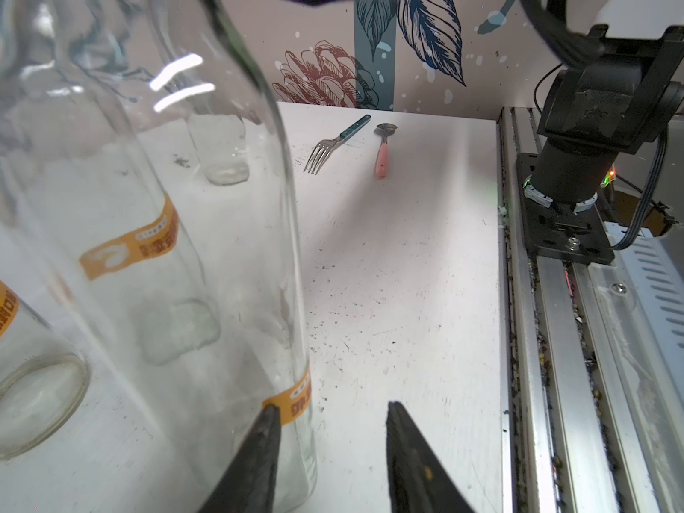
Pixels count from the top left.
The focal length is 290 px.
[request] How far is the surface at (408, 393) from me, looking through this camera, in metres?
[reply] 0.209 m
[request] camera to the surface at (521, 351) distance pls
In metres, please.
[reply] 0.234 m
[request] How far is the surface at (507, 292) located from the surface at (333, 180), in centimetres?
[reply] 25.2 cm
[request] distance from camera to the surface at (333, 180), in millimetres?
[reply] 409 mm
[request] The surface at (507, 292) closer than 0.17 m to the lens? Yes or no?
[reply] No
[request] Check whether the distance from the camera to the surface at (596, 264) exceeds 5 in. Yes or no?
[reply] Yes
